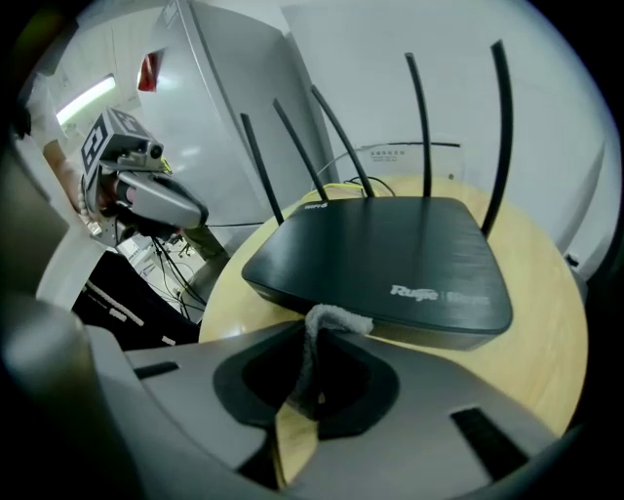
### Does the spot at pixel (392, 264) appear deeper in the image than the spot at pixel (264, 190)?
No.

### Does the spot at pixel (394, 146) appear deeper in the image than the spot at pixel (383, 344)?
Yes.

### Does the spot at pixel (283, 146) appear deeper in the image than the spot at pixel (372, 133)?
Yes.

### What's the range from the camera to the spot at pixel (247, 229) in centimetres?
50.3 centimeters.

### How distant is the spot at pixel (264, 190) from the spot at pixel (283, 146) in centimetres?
19.5 centimeters.

